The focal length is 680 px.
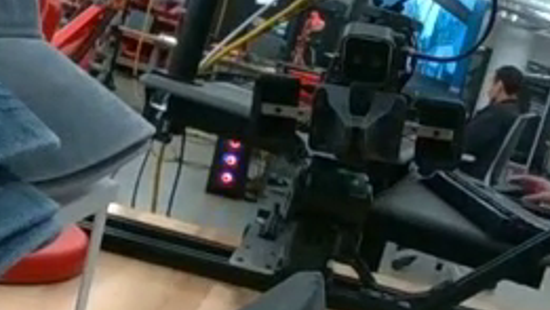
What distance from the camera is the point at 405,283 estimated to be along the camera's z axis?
81.6 centimetres

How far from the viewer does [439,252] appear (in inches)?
39.38

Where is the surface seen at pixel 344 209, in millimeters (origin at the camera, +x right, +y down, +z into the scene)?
(78, 60, 749)

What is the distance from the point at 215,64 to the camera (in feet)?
4.071

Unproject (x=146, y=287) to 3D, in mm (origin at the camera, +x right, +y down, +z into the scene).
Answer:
(-120, 129, 696)

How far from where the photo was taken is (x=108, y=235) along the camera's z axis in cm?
76.2

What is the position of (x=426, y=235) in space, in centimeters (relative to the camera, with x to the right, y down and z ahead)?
(22.9, 12.1, 100.5)

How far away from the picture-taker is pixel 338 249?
30.92 inches

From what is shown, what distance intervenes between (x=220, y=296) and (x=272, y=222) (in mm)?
124

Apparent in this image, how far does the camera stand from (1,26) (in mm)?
353

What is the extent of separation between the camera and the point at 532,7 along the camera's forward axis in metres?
4.456

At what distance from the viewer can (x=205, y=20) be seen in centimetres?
118.5

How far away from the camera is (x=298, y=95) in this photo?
2.370 feet
